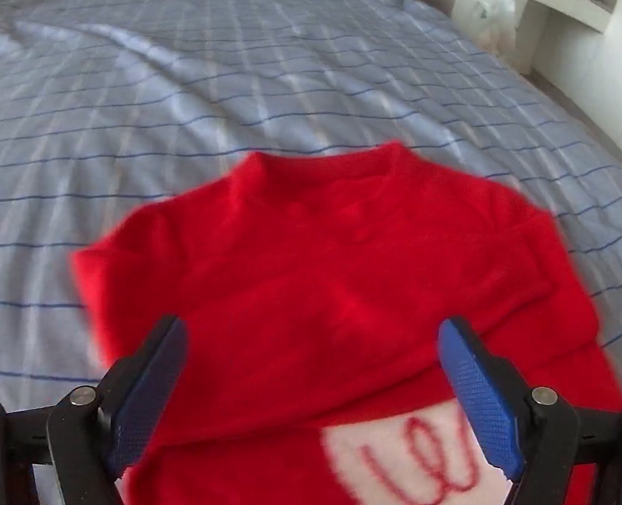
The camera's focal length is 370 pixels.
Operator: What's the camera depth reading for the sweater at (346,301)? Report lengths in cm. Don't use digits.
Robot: twenty-four centimetres
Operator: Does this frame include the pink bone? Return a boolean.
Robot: false
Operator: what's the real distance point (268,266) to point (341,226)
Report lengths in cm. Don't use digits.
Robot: seven centimetres
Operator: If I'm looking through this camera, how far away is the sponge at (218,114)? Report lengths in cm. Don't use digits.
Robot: not in view
